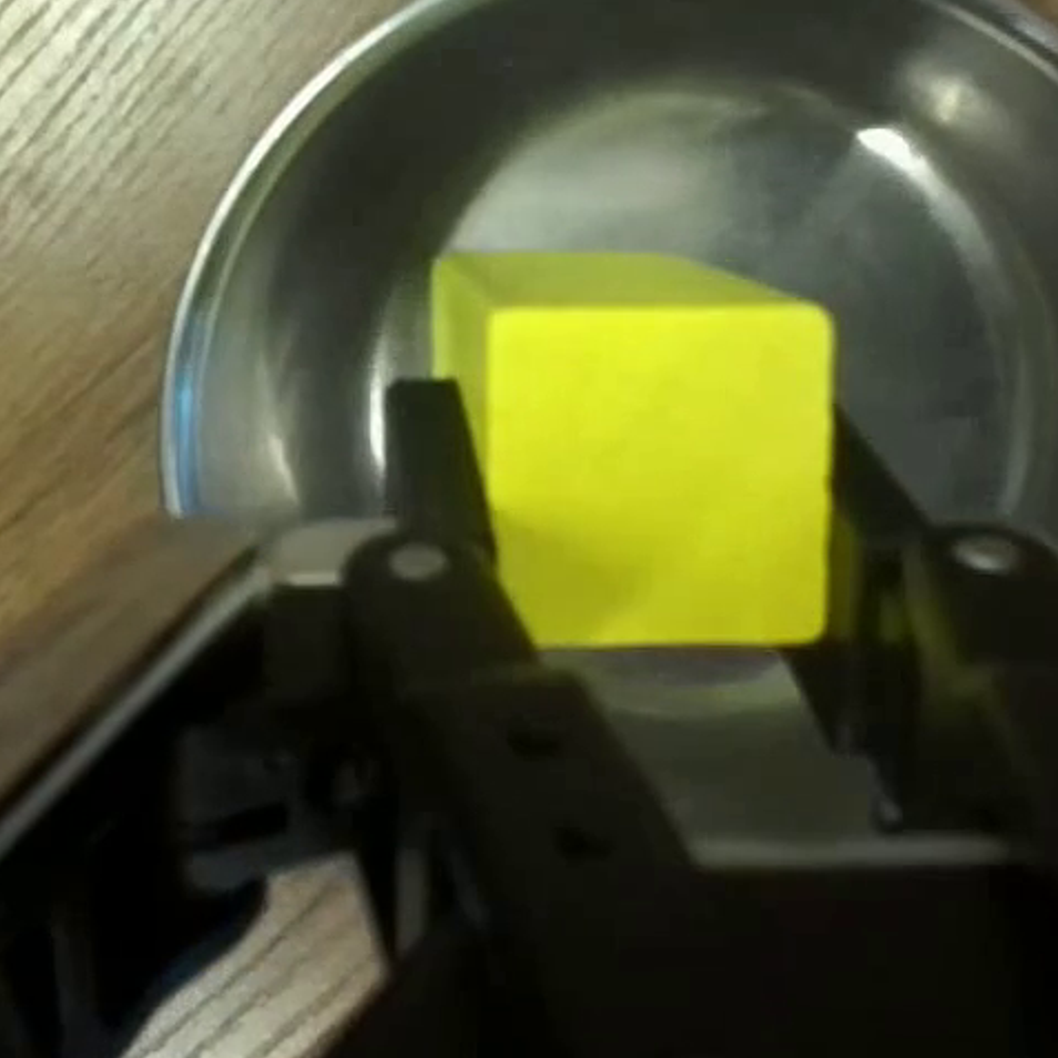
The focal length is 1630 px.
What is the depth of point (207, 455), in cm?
19.5
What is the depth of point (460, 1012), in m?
0.08
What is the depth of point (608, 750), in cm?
9.7
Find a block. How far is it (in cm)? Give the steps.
Pixel: (655, 473)
Edges: (477, 451), (835, 451)
Span in pixels = 835 - 477 = 358 px
True span ≈ 3.3 cm
Depth = focal length · true span / span in pixels = 1630 · 3.3 / 358 = 15.0 cm
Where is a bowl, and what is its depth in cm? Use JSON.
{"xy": [1043, 247], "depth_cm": 20.9}
